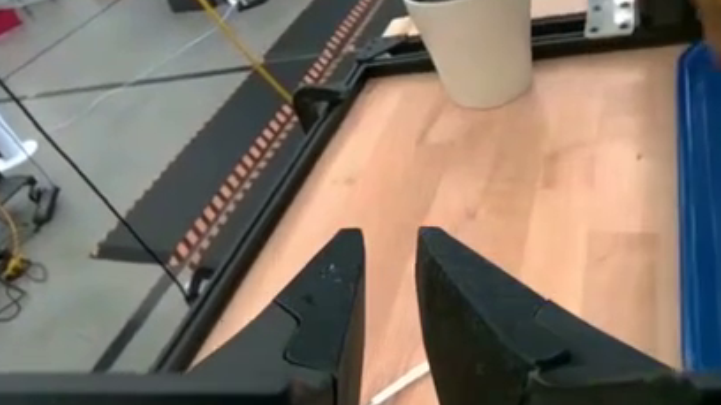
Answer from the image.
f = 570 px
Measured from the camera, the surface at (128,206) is 2.5 m away.
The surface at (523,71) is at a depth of 0.6 m.
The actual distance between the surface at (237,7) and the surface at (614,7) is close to 4.1 m.
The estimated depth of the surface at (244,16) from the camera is 4.1 m.
